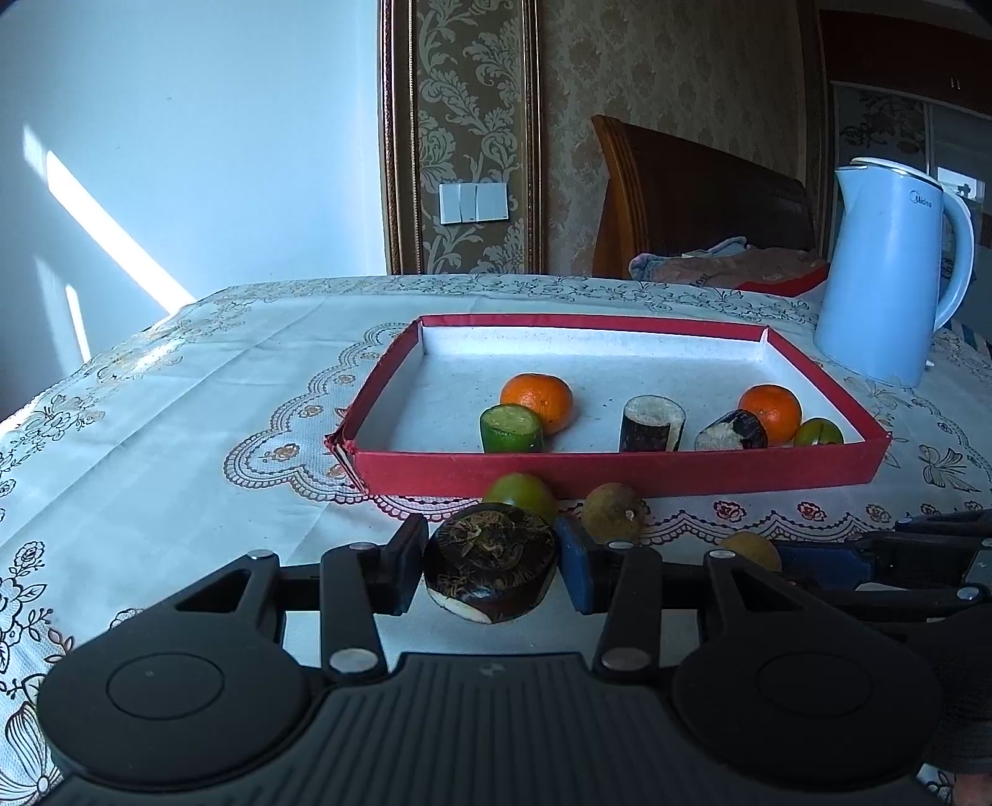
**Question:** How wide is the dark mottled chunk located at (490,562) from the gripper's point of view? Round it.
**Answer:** roughly 4 centimeters

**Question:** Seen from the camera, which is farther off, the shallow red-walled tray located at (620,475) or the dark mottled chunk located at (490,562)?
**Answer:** That's the shallow red-walled tray.

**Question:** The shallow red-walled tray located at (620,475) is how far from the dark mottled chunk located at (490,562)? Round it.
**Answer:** I get 10 centimeters.

